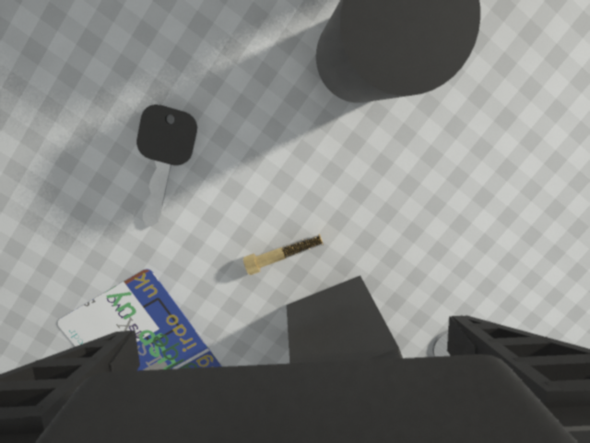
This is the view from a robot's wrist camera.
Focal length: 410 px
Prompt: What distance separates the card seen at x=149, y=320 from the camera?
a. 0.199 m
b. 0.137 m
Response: a.

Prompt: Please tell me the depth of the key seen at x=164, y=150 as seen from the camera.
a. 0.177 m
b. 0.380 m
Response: a.

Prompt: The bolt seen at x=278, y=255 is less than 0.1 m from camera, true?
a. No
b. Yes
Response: a.

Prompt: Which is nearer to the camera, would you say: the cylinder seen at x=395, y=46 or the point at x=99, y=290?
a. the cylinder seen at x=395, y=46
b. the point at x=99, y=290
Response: a.

